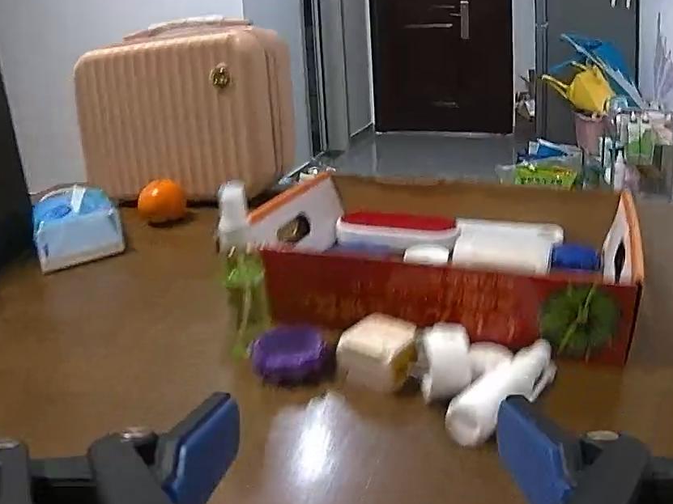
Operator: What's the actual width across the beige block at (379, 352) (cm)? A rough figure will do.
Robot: Maybe 5 cm.
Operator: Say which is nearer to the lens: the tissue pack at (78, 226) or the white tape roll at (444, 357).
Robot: Should be the white tape roll.
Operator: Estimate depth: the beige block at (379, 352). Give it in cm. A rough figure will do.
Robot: It's roughly 38 cm from the lens.
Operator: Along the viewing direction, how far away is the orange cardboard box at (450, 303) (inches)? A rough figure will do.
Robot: It's roughly 16 in from the lens.
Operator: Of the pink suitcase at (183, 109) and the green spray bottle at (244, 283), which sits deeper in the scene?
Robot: The pink suitcase is deeper.
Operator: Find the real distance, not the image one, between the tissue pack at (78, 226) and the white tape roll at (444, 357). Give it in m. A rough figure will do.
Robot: About 0.46 m.
